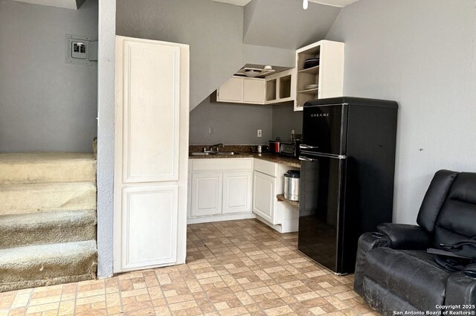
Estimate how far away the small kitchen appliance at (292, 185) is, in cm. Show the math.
Endpoints: (292, 169), (290, 200)
Real size ≈ 34.8 cm
Apparent size = √((292 - 290)² + (200 - 169)²) = 31 px
Focal length ≈ 340 px
Depth = focal length · real size / apparent size = 340 · 34.8 / 31 = 381.7 cm
